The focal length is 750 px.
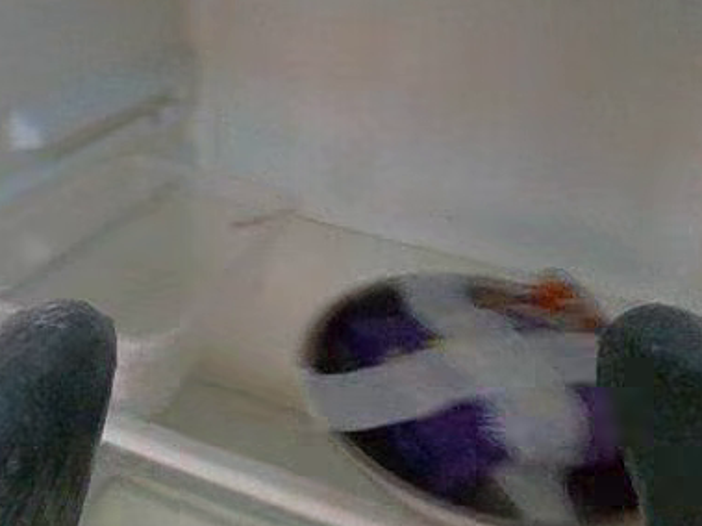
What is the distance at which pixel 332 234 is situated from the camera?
0.48 m

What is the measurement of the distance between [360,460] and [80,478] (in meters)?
0.18

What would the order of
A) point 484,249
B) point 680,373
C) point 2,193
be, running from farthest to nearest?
point 484,249 > point 2,193 > point 680,373

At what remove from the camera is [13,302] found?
0.36 meters

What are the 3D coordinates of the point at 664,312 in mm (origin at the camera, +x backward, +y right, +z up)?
(-97, 39, -6)

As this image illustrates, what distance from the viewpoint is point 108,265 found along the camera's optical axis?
1.415ft

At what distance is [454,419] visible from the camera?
0.27 metres

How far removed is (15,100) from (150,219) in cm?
13.5

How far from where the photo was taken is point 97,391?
89 mm

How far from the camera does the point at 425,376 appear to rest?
28.7 cm

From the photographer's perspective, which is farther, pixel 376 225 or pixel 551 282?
pixel 376 225

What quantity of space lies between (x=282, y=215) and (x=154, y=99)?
0.355 feet

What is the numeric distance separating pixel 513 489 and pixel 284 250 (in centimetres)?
26.7

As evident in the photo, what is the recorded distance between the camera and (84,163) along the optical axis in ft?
1.31

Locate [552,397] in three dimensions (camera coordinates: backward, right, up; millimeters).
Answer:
(-283, 74, -50)

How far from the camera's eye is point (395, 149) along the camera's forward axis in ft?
1.49

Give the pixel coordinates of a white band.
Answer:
(401,388)
